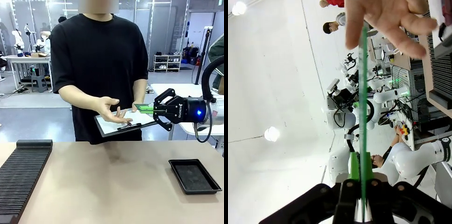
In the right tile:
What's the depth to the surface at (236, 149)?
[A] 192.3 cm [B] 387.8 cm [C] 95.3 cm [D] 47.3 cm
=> B
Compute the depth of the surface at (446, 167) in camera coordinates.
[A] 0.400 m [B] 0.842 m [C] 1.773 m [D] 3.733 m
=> B
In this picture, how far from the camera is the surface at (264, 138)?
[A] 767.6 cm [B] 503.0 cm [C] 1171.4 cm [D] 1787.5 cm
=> B
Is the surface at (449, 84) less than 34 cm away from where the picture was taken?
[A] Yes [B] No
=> B
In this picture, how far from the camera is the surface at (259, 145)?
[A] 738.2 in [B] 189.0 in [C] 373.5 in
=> B
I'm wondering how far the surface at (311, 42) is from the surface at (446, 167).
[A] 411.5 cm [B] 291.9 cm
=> A
